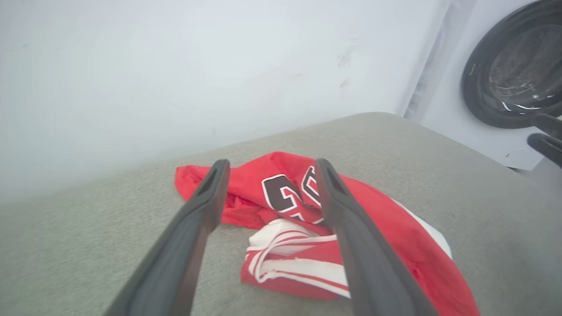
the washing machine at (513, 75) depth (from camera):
78.0 cm
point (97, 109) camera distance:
42.5 cm
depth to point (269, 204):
24.5 cm
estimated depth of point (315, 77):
68.0 cm
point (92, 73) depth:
39.4 cm
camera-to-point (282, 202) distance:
24.4 cm
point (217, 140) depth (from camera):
60.6 cm
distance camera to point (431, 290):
19.0 cm
